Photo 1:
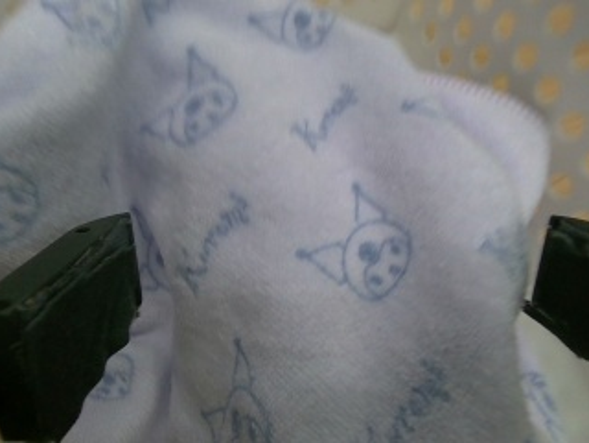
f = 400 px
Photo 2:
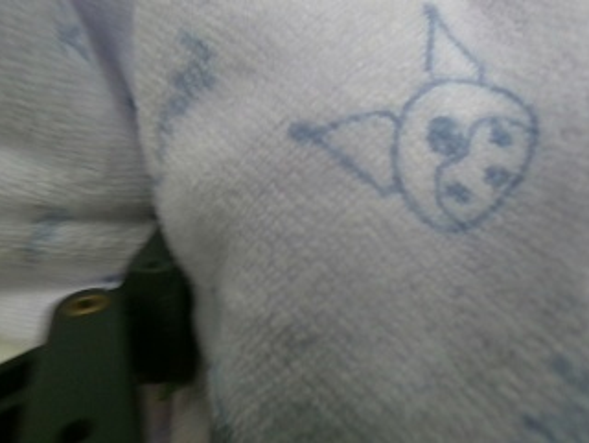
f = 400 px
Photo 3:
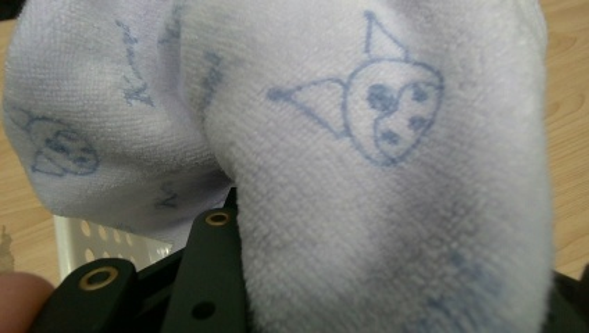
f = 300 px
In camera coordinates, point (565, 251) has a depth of 24 centimetres.
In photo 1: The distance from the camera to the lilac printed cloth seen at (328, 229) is 10 centimetres.
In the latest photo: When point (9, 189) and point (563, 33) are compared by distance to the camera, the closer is point (9, 189).
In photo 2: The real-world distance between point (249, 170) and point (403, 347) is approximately 4 centimetres.
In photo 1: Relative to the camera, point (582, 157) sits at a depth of 13 centimetres.
